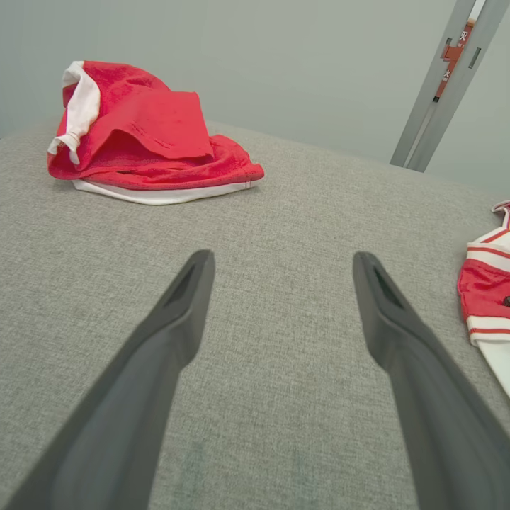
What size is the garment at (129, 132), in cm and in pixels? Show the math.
Physical size ~ 16.3 cm
Edge pixels: (62, 118), (249, 158)
Size in pixels = sqrt((249 - 62)**2 + (158 - 118)**2) = 191 px
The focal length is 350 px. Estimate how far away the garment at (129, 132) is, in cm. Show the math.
Depth = focal length * physical size / size in pixels = 350 * 16.3 / 191 = 29.9 cm
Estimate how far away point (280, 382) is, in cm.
18.8
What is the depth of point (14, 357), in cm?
17.4
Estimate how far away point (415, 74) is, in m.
0.649
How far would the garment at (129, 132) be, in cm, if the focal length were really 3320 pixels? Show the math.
Depth = focal length * physical size / size in pixels = 3320 * 16.3 / 191 = 283.3 cm
